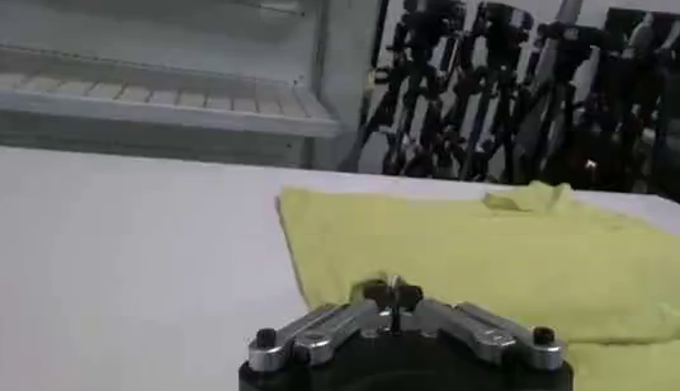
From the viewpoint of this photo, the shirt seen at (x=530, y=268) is 39.5 cm away.
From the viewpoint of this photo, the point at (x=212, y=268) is 32.3 cm away.
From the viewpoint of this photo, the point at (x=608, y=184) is 135.1 cm away.
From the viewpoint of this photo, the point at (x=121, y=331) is 25.4 cm away.
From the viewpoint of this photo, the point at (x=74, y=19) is 110.2 cm away.
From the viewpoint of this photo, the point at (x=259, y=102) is 106.0 cm away.
